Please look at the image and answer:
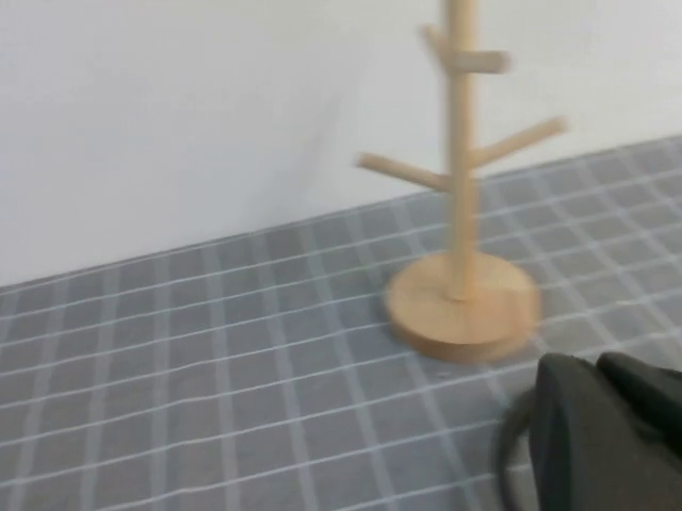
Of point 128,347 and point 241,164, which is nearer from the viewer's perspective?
point 128,347

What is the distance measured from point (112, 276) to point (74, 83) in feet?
0.613

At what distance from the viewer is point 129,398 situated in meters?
0.497

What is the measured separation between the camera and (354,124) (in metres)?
0.613

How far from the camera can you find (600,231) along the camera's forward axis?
58.6cm

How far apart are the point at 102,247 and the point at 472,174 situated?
1.253 feet

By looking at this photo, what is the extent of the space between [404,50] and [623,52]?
8.81 inches

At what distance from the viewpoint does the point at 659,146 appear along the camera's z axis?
0.689 metres

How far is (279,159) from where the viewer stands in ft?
2.030

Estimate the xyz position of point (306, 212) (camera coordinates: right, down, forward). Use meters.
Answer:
(-0.028, -0.053, 0.662)

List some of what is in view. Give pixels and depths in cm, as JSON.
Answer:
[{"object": "black headband", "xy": [510, 441], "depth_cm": 41.7}, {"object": "stand", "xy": [459, 193], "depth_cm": 44.3}]

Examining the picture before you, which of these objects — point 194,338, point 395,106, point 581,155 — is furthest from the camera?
point 581,155

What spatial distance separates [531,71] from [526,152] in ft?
0.301

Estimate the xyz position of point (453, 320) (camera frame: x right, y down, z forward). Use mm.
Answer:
(91, 44, 492)

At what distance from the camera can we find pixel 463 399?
45.4 centimetres

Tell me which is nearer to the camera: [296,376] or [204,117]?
[296,376]

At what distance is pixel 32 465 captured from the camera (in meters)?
0.457

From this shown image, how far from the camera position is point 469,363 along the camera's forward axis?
1.572ft
